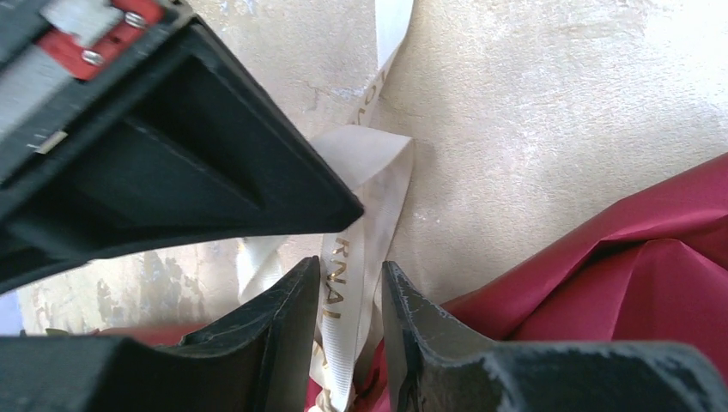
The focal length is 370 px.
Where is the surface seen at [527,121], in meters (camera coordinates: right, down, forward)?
(0.065, -0.035, 0.152)

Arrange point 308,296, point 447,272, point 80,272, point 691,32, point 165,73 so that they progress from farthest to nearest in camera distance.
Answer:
point 80,272
point 447,272
point 691,32
point 308,296
point 165,73

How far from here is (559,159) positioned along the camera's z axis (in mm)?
148

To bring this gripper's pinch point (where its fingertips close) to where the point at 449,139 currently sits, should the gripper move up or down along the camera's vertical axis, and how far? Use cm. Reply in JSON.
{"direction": "up", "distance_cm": 5.5}

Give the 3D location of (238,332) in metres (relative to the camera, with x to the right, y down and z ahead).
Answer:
(-0.027, 0.026, 0.076)

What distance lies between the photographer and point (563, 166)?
14.7 centimetres

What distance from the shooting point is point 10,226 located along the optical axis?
8.5 centimetres

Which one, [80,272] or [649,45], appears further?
[80,272]

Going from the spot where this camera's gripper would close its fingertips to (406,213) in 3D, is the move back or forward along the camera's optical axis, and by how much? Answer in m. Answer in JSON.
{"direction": "forward", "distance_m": 0.033}

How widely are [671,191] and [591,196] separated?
4.6 cm

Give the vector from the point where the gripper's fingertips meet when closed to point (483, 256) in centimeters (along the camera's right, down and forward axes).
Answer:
(5.9, -0.3, 1.7)

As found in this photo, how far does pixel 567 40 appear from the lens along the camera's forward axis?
5.63 inches

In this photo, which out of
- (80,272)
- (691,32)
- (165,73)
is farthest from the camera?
(80,272)

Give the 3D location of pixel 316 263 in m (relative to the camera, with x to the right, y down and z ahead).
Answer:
(-0.020, 0.021, 0.139)

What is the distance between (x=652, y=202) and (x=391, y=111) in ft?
0.375

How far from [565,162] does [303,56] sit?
143mm

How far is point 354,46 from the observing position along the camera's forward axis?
18.8 cm

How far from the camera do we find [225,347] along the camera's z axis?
6.5 cm

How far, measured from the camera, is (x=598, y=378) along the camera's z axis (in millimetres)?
31

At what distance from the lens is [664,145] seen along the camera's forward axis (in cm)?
13.1

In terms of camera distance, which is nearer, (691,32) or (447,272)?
(691,32)

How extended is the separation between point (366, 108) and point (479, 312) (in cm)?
11.1

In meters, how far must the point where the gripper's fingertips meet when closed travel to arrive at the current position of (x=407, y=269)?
0.044

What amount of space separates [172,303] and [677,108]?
314 millimetres

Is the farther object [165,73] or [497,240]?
[497,240]

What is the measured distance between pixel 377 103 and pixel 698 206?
0.131 m

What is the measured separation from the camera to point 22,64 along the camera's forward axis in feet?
0.209
